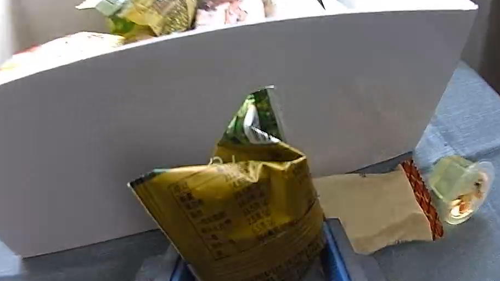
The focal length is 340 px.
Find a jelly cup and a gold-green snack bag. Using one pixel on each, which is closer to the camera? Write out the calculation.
Jelly cup: at (459, 188), depth ≈ 18.4 cm
Gold-green snack bag: at (245, 226), depth ≈ 9.0 cm
Comparison: 9.0 < 18.4
Answer: gold-green snack bag
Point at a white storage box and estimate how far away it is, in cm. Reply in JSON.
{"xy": [168, 111], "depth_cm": 12.7}
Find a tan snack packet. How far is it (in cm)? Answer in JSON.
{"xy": [382, 210], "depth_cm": 18.7}
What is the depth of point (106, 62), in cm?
10.1
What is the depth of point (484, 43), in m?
0.585
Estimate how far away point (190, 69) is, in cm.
11.7
